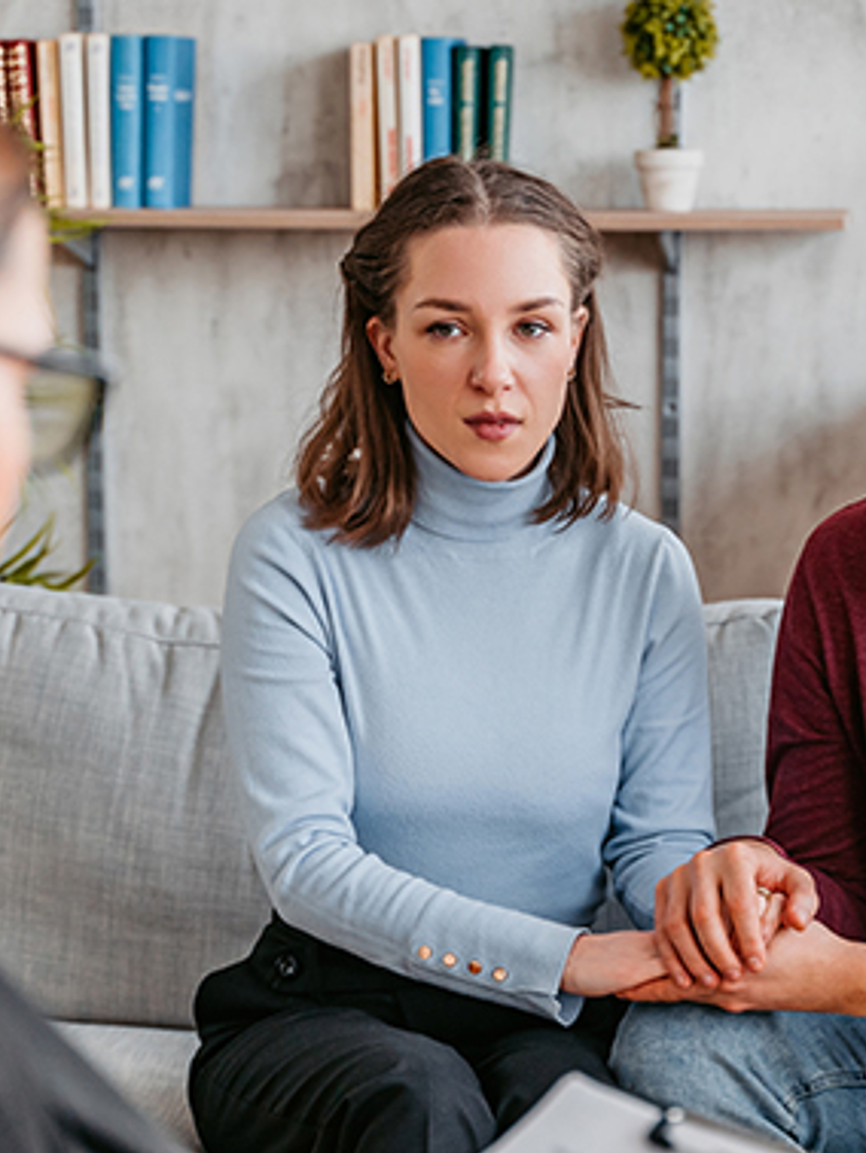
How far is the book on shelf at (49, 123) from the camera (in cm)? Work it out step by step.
Edge pixels: (46, 39), (54, 209)
True span ≈ 30.3 cm
Apparent span = √((54 - 46)² + (209 - 39)²) = 170 px
Focal length ≈ 2010 px
Depth = focal length · true span / apparent span = 2010 · 30.3 / 170 = 358.3 cm
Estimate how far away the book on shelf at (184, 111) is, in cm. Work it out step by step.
Edge pixels: (184, 36), (181, 206)
True span ≈ 30.7 cm
Apparent span = √((184 - 181)² + (206 - 36)²) = 170 px
Depth = focal length · true span / apparent span = 2010 · 30.7 / 170 = 363.0 cm
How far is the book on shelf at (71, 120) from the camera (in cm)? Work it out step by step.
Edge pixels: (70, 32), (76, 209)
True span ≈ 31.6 cm
Apparent span = √((76 - 70)² + (209 - 32)²) = 177 px
Depth = focal length · true span / apparent span = 2010 · 31.6 / 177 = 358.8 cm
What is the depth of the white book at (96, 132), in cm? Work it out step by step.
Edge pixels: (96, 32), (99, 210)
True span ≈ 31.7 cm
Apparent span = √((99 - 96)² + (210 - 32)²) = 178 px
Depth = focal length · true span / apparent span = 2010 · 31.7 / 178 = 358.0 cm
